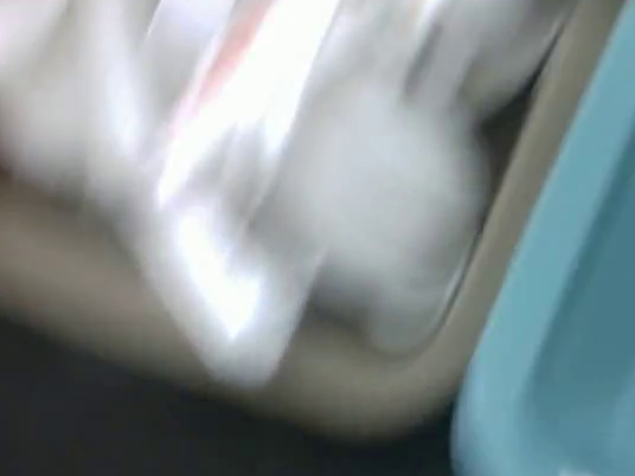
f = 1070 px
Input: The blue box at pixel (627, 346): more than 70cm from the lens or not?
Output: no
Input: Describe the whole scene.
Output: A blurry view shows a tan or beige container with a rounded corner, filled with whitish and shiny items that look like plastic packaging. A light blue container sits beside it on the right, and the area at the bottom left is dark.
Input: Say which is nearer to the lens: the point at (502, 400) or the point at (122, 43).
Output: The point at (502, 400) is closer to the camera.
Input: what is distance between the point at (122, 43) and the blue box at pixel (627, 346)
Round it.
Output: It's about 17cm.
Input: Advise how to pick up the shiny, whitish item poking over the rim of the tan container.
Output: Pinch it gently and lift slowly upward.
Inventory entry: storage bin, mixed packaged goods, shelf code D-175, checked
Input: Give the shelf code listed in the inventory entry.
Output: The shelf code listed is D-175.
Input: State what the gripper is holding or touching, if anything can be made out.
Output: No gripper can be made out in this blurry view, so I can't tell whether it is holding or touching anything.
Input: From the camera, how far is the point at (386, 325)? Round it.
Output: That's 28cm.
